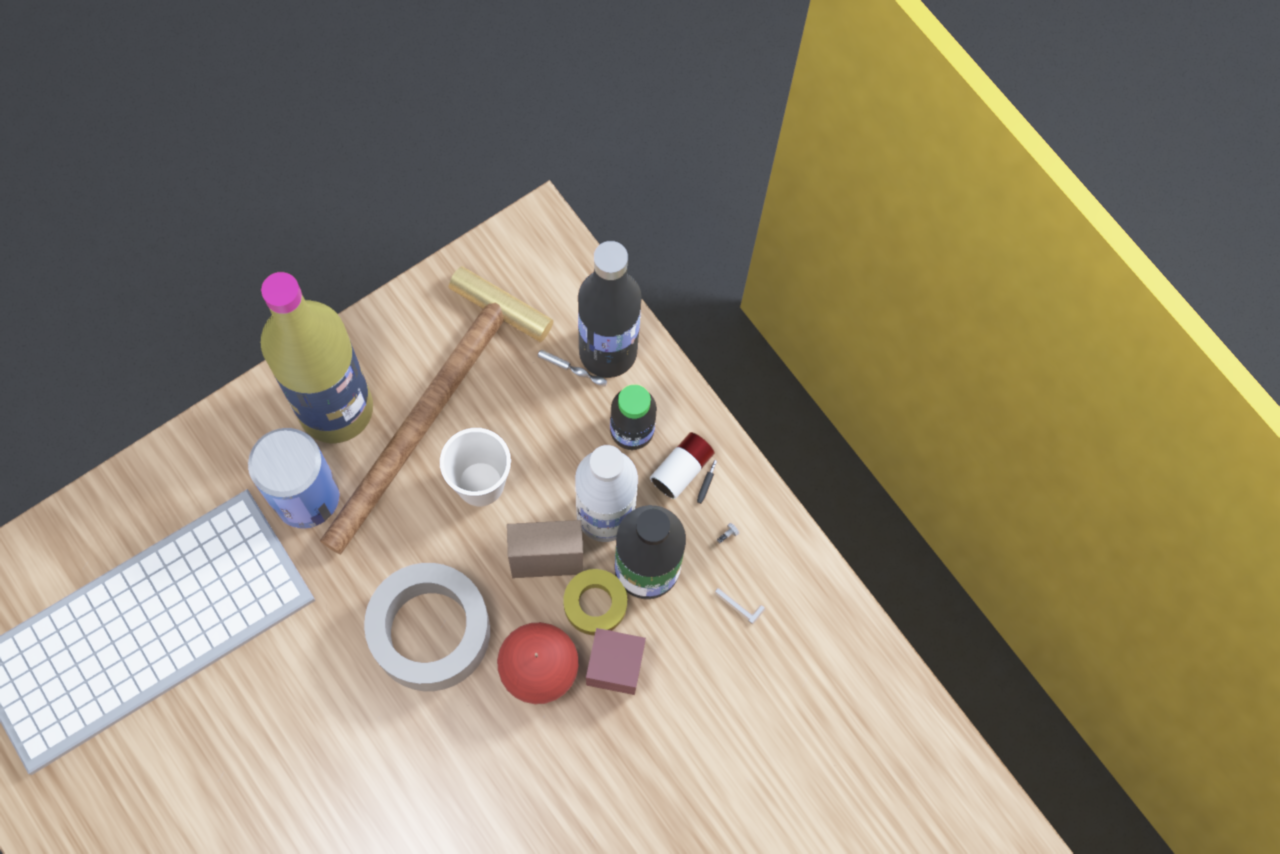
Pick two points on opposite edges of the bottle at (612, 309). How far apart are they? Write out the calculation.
Real size ~ 5.8 cm
Endpoints: (578, 309), (640, 309)
Apparent size = 640 - 578 = 62 px
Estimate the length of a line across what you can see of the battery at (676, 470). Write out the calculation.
Real size ~ 6.7 cm
Endpoints: (660, 490), (704, 440)
Apparent size = sqrt((704 - 660)**2 + (490 - 440)**2) = 67 px
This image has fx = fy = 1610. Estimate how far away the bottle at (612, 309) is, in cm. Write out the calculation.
Depth = focal length * real size / apparent size = 1610 * 5.8 / 62 = 150.6 cm
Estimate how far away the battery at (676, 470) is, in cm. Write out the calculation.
Depth = focal length * real size / apparent size = 1610 * 6.7 / 67 = 161.0 cm
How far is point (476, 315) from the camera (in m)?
1.65
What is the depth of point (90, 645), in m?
1.52
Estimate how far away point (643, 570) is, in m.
1.45
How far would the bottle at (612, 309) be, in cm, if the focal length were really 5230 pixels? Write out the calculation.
Depth = focal length * real size / apparent size = 5230 * 5.8 / 62 = 489.3 cm
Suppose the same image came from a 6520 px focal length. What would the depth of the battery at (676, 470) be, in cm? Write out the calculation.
Depth = focal length * real size / apparent size = 6520 * 6.7 / 67 = 652.0 cm
